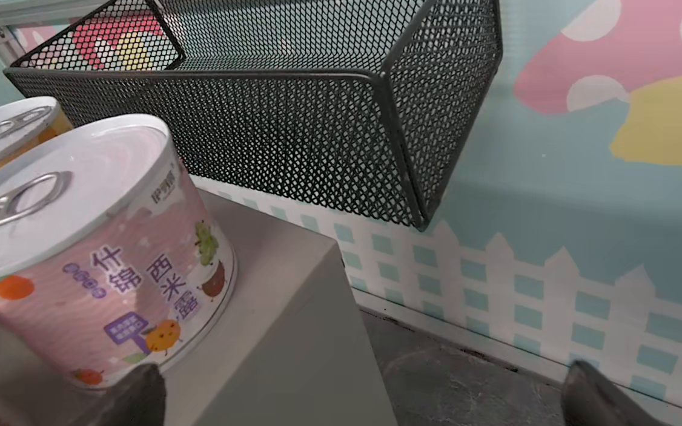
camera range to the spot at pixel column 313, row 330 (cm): 17.8
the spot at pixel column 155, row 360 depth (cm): 15.1
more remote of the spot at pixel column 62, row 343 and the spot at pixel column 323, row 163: spot at pixel column 323, row 163
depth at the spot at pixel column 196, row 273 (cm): 15.1
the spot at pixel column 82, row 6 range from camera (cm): 51.0
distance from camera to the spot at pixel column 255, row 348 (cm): 15.3
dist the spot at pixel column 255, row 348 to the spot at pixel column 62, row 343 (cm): 5.9
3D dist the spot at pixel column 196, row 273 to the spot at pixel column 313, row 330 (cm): 5.4
